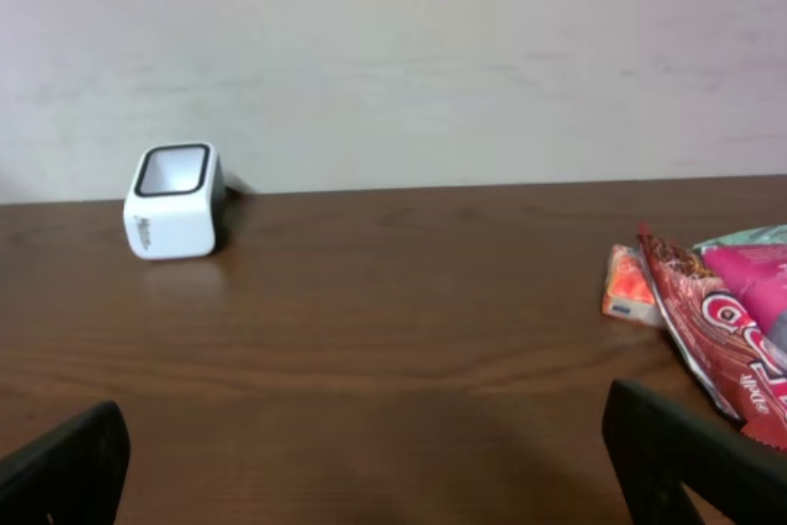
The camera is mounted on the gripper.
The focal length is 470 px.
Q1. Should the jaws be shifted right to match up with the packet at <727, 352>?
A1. Yes

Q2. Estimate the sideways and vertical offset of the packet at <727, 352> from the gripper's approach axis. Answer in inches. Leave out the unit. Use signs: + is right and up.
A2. [9.3, -4.1]

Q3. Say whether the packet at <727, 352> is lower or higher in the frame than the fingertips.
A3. Higher

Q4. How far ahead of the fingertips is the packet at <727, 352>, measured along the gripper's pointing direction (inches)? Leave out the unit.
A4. 6.9

